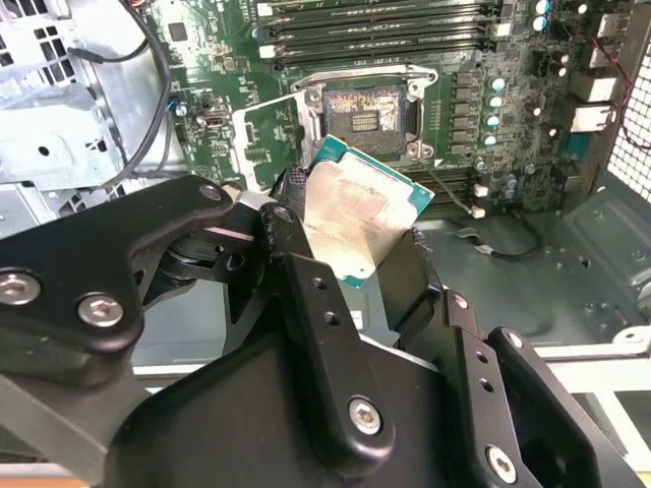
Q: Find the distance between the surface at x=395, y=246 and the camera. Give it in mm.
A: 153
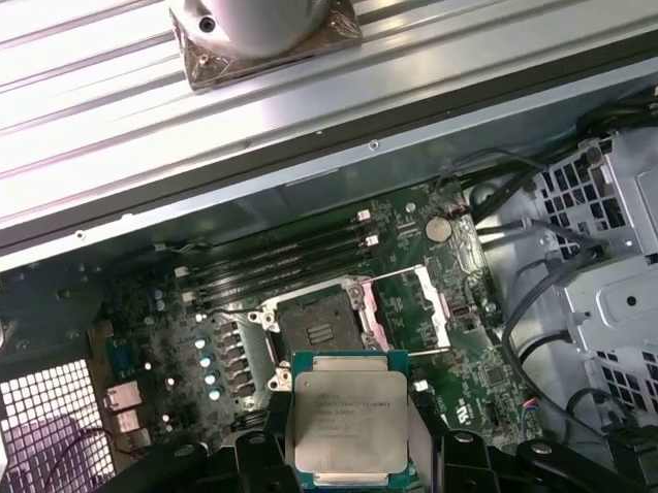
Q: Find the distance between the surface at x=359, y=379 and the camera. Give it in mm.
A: 154
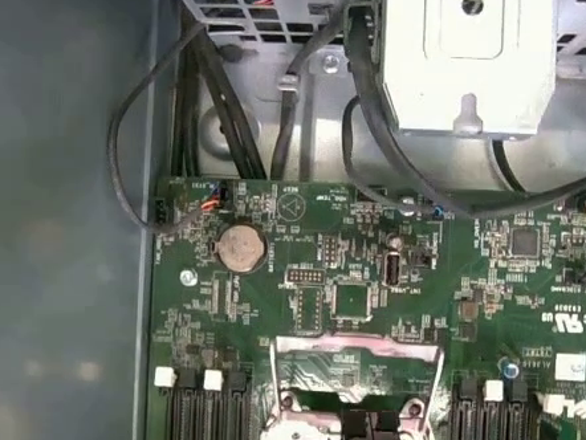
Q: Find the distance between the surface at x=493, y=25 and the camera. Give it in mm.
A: 144
